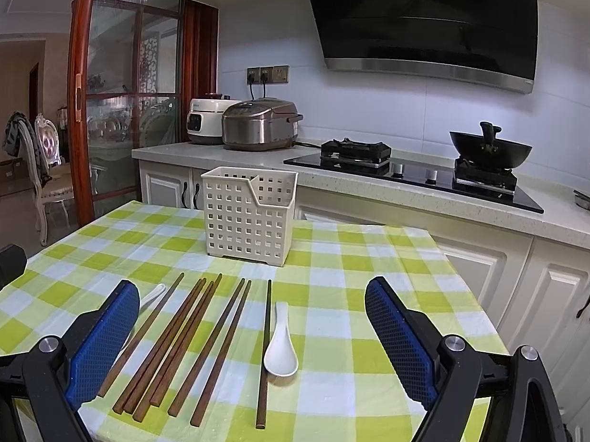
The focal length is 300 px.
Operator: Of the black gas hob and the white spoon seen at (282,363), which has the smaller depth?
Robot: The white spoon
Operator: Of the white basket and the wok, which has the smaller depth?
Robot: The white basket
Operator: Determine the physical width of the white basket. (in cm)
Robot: 14.8 centimeters
